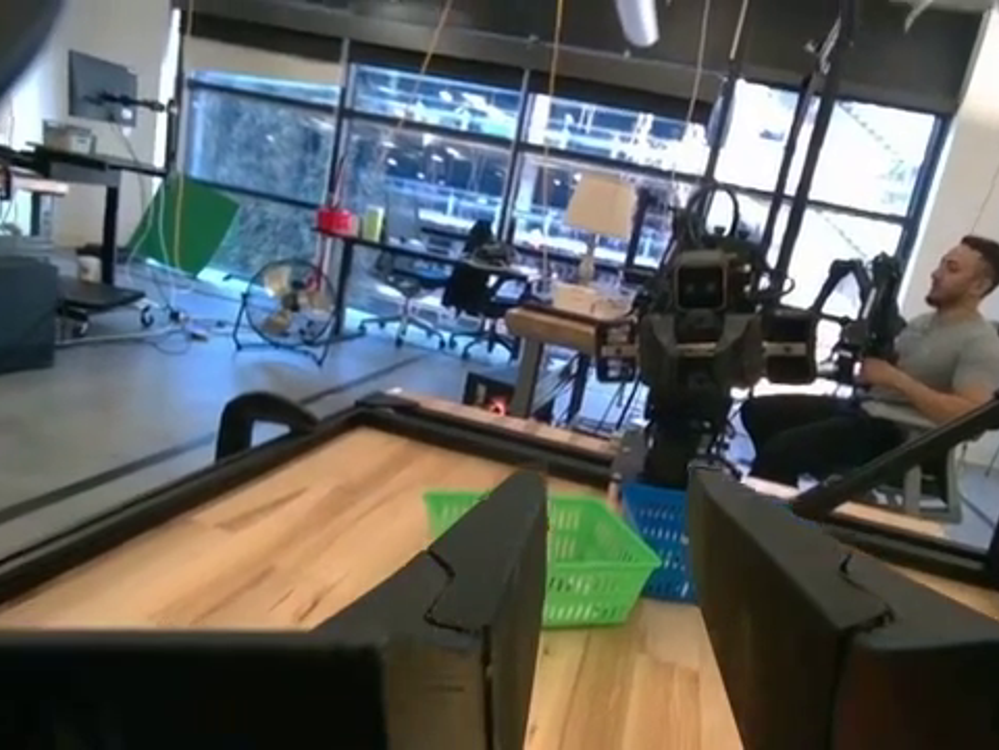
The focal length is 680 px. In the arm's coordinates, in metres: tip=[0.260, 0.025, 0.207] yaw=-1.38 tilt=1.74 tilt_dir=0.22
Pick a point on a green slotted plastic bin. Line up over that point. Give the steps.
Green slotted plastic bin: at (604, 561)
Going straight down, the gripper lands: below the image
Offset right in the image ≈ 0.048 m
Offset up in the image ≈ 0.336 m
Image right, in the arm's axes = (cos(yaw), sin(yaw)) = (cos(-1.38), sin(-1.38)) = (0.190, -0.982)
Image up, in the arm's axes = (-sin(yaw), cos(yaw)) = (0.982, 0.190)
Move = offset right * image right + offset up * image up = 0.048 * (0.190, -0.982) + 0.336 * (0.982, 0.190) = (0.339, 0.017) m
Goal = tip + move = (0.260, 0.025) + (0.339, 0.017) = (0.599, 0.042) m
Distance to move = sqrt(0.339^2 + 0.017^2) = 0.339 m
Lined up before the move (within 0.02 m)? 0.339 >= 0.02, so no
